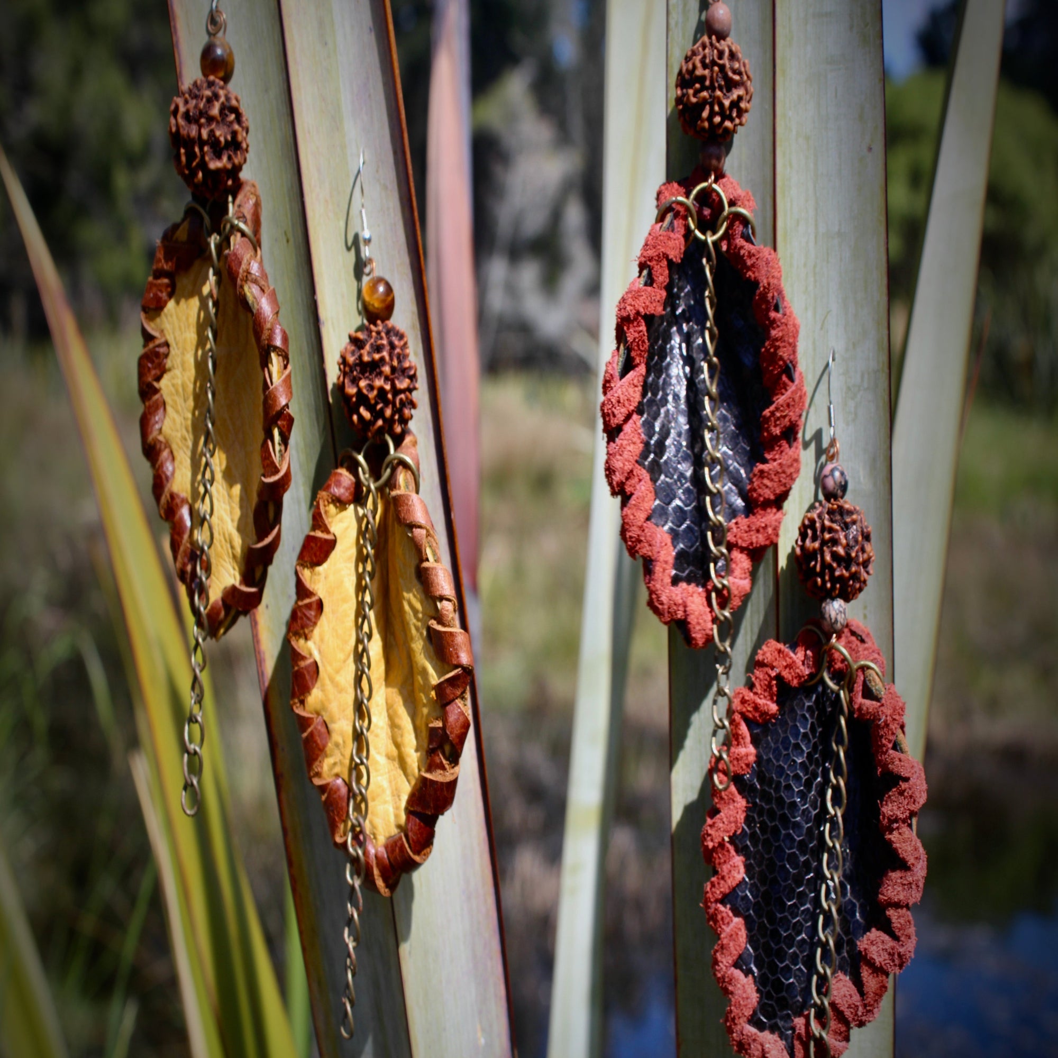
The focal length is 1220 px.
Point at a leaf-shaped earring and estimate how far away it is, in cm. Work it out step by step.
Position in the image: (375, 631)
Endpoints: (350, 1031), (363, 212)
Size in the image = sqrt((363 - 350)^2 + (1031 - 212)^2) = 819 px
Real size: about 12.5 cm
Depth = focal length * real size / size in the image = 1220 * 12.5 / 819 = 18.6 cm
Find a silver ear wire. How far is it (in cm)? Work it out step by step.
Position in the image: (364, 222)
Endpoints: (361, 148), (368, 278)
Size in the image = sqrt((368 - 361)^2 + (278 - 148)^2) = 130 px
Real size: about 2.0 cm
Depth = focal length * real size / size in the image = 1220 * 2.0 / 130 = 18.8 cm
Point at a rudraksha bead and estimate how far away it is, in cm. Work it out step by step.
Position in the image: (377, 381)
Endpoints: (375, 322), (380, 439)
Size in the image = sqrt((380 - 375)^2 + (439 - 322)^2) = 117 px
Real size: about 1.8 cm
Depth = focal length * real size / size in the image = 1220 * 1.8 / 117 = 18.8 cm
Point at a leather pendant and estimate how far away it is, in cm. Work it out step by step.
Position in the image: (692, 358)
Endpoints: (692, 644), (718, 4)
Size in the image = sqrt((718 - 692)^2 + (644 - 4)^2) = 641 px
Real size: about 10.0 cm
Depth = focal length * real size / size in the image = 1220 * 10.0 / 641 = 19.0 cm
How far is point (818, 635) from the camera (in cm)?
19.1
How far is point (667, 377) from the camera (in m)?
0.193
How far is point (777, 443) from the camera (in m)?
0.190
